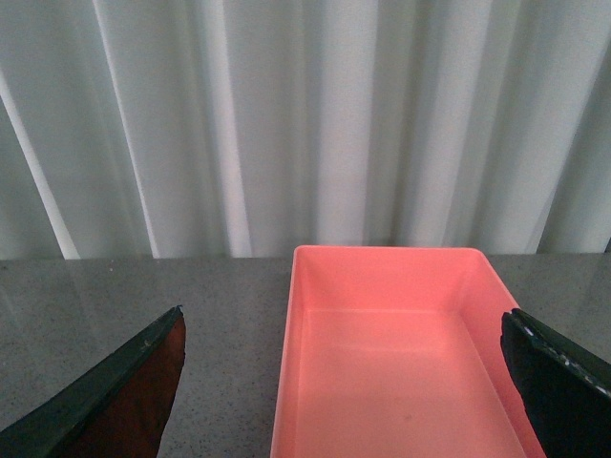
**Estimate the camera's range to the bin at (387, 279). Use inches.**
about 20.7 in

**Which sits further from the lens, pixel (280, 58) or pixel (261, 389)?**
pixel (280, 58)

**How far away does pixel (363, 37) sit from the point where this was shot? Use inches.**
about 19.5 in

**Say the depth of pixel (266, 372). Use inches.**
about 17.7 in

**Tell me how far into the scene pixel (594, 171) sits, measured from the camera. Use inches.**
about 23.6 in

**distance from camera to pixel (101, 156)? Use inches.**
about 23.9 in

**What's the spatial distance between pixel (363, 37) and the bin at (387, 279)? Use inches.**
about 12.7 in

